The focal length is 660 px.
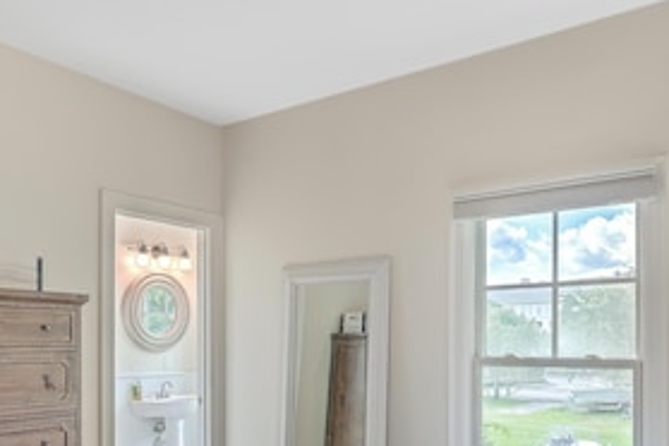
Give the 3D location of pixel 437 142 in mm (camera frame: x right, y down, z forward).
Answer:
(521, -380, 3436)

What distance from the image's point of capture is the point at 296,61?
345cm

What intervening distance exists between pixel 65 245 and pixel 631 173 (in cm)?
269

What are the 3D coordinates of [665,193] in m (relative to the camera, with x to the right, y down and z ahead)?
(1.35, -0.10, 2.74)

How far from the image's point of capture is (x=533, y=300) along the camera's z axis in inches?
122

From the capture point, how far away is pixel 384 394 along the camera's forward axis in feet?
11.1

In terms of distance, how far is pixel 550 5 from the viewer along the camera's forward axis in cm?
290

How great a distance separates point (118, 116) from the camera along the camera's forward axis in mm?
3764

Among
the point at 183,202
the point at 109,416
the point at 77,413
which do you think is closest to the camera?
the point at 77,413

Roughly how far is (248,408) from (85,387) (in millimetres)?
1022

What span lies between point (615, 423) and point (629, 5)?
1.75m

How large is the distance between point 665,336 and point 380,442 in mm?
1463

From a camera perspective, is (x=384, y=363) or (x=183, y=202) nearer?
(x=384, y=363)

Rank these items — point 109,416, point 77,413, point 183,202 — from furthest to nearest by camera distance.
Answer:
1. point 183,202
2. point 109,416
3. point 77,413

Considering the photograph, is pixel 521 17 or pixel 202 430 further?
pixel 202 430

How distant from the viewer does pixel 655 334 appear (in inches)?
105

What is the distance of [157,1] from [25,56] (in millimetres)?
910

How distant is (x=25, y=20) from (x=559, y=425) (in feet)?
9.74

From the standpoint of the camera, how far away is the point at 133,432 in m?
5.34

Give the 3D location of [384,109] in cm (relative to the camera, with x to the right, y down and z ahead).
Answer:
(27, -58, 367)

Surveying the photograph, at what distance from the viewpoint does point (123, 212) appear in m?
3.72

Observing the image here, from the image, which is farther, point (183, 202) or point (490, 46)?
point (183, 202)

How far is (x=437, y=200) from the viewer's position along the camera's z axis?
338 centimetres
